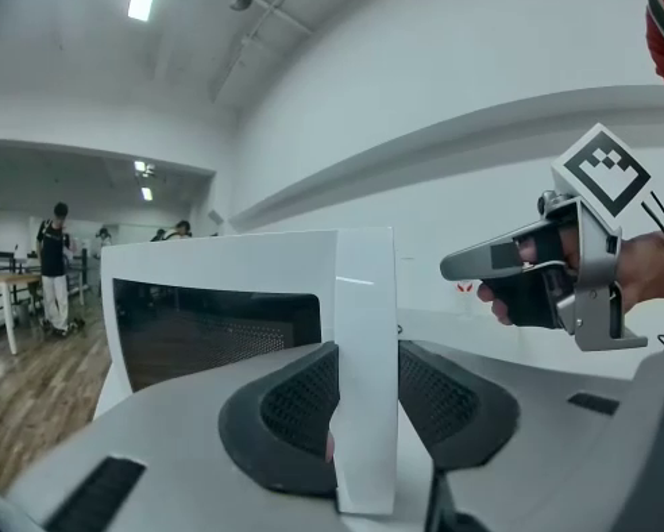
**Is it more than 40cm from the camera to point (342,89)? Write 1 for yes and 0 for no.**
1

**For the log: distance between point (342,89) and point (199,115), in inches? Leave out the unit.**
89.5

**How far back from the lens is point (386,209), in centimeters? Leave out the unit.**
94.1

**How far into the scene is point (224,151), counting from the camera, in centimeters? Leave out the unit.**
233.8

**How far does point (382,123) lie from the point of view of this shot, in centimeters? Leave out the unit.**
75.0

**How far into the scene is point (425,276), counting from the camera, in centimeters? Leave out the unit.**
81.0

